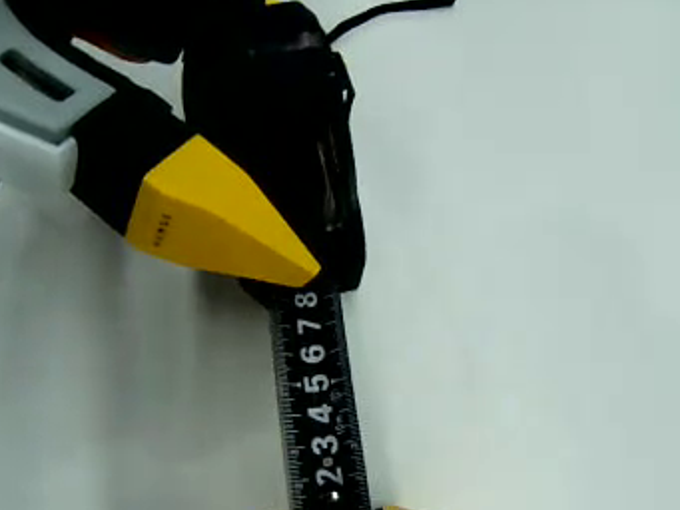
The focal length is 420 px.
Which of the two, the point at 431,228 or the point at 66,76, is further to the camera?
the point at 431,228

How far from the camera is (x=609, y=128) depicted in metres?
0.186

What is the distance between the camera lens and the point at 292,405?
11.5 centimetres

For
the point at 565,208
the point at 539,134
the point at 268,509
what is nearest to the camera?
the point at 268,509

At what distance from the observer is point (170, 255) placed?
9.9 cm

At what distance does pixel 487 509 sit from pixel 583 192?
5.47 inches

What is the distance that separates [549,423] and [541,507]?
2.9 centimetres

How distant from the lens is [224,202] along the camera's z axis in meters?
0.094

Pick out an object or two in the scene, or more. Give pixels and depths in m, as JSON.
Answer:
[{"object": "case", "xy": [296, 120], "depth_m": 0.105}]

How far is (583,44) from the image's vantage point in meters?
0.227

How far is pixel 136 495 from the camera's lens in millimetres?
122

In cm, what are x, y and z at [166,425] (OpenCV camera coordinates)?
(-6.4, 6.0, 13.5)

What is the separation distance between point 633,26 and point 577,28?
0.244 feet

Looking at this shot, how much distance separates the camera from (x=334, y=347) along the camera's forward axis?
0.403 feet

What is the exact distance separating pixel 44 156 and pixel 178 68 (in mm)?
201

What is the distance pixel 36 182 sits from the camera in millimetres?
80

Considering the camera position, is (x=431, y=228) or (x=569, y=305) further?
(x=431, y=228)

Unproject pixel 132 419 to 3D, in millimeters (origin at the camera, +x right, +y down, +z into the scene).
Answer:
(-79, 60, 137)
